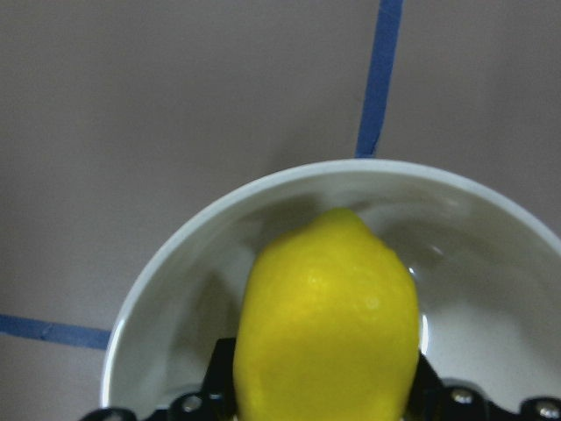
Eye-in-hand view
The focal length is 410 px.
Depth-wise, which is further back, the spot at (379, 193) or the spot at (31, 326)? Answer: the spot at (31, 326)
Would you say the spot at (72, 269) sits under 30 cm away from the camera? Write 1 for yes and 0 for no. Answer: 1
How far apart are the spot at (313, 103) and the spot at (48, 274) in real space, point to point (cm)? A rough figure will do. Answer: 15 cm
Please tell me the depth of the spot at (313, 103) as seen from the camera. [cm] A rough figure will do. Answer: 18 cm
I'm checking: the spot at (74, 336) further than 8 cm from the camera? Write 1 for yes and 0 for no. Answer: 1
